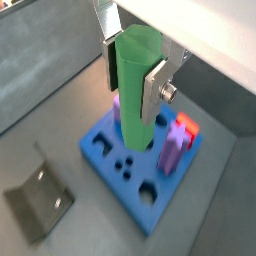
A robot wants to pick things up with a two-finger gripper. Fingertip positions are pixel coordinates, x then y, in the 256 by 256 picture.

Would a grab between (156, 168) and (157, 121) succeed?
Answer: No

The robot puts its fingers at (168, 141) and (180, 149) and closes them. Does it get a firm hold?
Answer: No

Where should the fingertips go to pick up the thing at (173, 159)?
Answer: [[160, 135], [189, 156]]

